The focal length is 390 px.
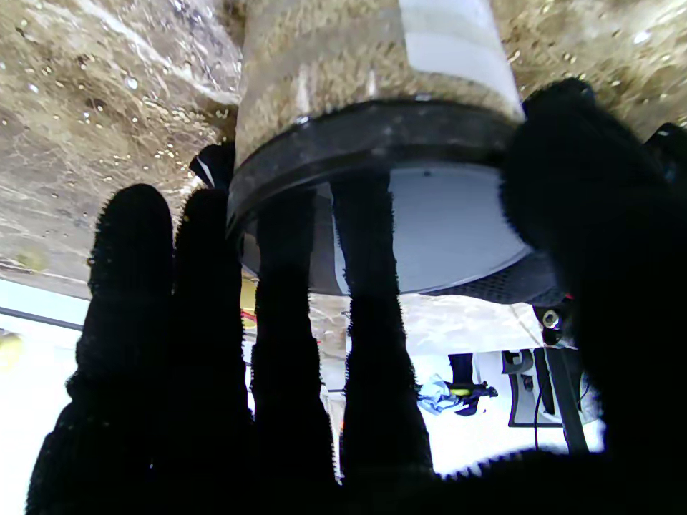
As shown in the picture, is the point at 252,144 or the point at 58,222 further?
the point at 58,222

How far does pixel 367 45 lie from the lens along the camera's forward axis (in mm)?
89

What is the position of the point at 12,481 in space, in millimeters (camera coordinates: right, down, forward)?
(-406, 277, 429)

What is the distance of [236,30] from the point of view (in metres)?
0.145

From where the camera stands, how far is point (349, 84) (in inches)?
3.39

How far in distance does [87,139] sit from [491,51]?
0.202m

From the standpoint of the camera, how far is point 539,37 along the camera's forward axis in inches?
6.35

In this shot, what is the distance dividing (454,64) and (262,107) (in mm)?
45

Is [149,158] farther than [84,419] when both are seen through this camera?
Yes

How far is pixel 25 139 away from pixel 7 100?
31 mm

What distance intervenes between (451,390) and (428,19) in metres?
2.365

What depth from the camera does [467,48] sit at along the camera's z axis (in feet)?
0.305

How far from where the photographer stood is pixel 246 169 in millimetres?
94

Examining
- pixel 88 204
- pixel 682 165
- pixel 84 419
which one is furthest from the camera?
pixel 88 204

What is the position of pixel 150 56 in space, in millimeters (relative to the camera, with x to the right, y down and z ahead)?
(-80, -83, 152)

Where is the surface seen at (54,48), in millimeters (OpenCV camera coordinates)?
(-118, -86, 145)

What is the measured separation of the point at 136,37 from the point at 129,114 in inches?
1.86

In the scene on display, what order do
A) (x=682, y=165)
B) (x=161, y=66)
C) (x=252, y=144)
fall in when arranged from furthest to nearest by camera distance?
(x=682, y=165) > (x=161, y=66) > (x=252, y=144)

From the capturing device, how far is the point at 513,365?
233.1 cm

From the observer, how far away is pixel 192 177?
233 millimetres

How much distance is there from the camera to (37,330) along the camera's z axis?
1.571 feet

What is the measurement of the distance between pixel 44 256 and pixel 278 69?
370 millimetres

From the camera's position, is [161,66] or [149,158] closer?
[161,66]
